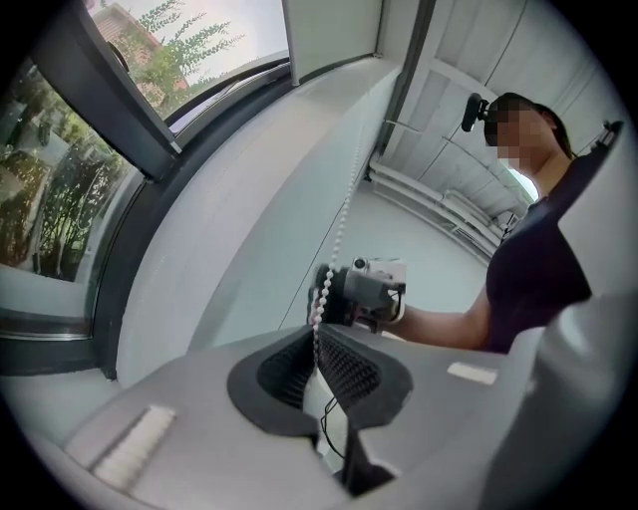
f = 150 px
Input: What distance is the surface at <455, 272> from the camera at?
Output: That's 175 cm.
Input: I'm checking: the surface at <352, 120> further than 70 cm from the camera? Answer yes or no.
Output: No.
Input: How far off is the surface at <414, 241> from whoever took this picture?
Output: 185 cm from the camera.
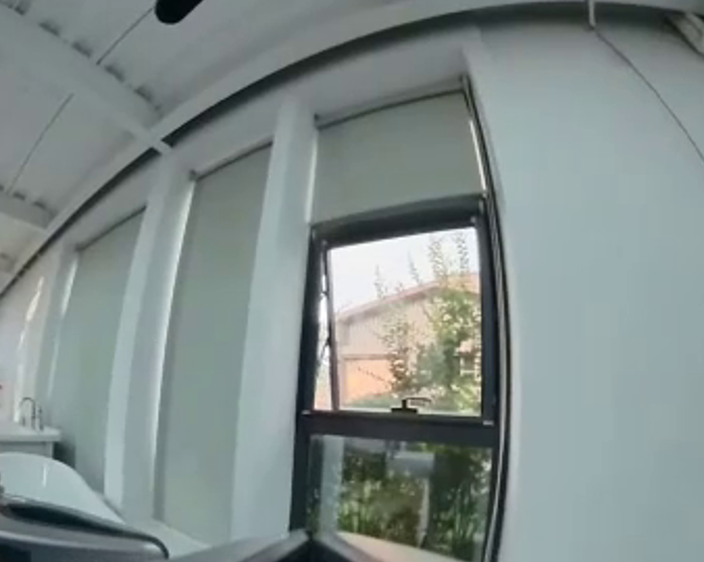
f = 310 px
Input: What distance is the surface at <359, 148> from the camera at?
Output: That's 149 cm.
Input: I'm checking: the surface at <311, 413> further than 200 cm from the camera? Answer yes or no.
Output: No.
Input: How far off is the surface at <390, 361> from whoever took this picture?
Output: 125 cm from the camera.
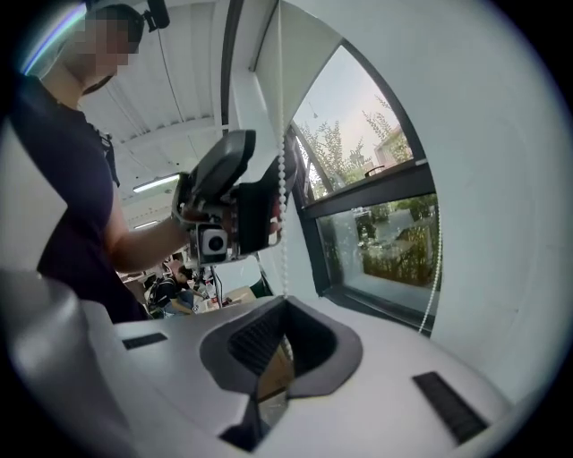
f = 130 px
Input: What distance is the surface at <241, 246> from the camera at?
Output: That's 16 cm.
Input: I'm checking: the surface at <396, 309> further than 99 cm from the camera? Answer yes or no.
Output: No.
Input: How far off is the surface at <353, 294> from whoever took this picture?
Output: 77 cm from the camera.
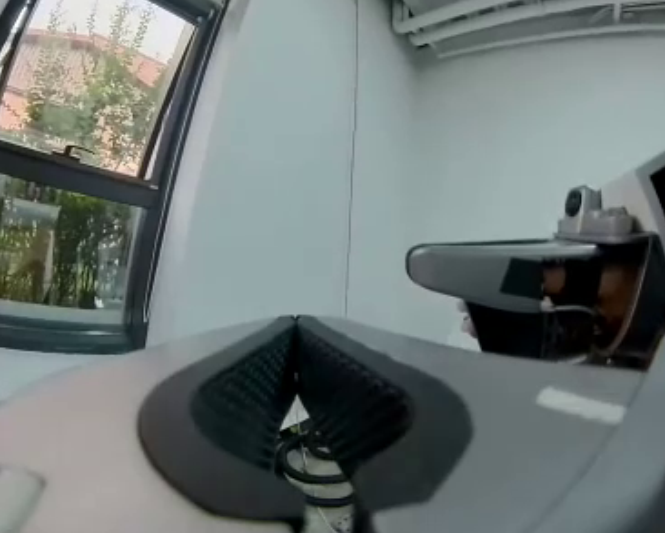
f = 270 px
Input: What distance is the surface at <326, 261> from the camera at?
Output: That's 126 cm.
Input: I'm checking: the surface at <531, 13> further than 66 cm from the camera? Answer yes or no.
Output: Yes.
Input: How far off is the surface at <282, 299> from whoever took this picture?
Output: 109 cm from the camera.
